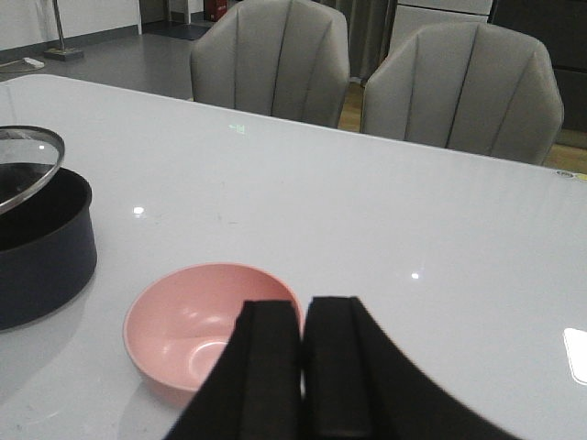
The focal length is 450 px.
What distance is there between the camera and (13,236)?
504mm

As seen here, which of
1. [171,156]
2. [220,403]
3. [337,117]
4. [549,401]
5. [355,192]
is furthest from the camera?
[337,117]

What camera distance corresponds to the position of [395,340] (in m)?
0.419

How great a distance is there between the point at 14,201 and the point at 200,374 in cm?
21.9

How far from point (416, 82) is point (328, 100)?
9.34 inches

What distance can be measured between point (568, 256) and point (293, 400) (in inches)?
23.35

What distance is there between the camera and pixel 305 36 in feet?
4.283

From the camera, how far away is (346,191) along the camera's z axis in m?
0.669

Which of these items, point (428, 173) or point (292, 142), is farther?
point (292, 142)

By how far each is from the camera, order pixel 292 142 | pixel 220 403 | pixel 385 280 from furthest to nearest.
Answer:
pixel 292 142, pixel 385 280, pixel 220 403

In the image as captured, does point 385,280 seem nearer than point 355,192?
Yes

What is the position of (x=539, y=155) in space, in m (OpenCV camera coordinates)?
(0.589, -0.128, 1.078)

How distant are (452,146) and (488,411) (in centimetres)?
98.2

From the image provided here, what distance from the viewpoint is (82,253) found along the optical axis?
0.429 meters

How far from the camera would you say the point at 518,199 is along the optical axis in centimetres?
68.1

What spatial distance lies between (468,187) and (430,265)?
0.234m

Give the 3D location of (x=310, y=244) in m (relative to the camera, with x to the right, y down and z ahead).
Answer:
(0.024, 0.042, 0.545)

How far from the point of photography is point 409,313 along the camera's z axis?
17.84 inches

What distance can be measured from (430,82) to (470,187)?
59.5cm

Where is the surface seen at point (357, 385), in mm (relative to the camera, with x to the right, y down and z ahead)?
(12, 32, 83)

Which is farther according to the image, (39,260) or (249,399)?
(39,260)

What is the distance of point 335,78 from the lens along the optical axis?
1225 mm

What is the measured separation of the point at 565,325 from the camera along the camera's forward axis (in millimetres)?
455
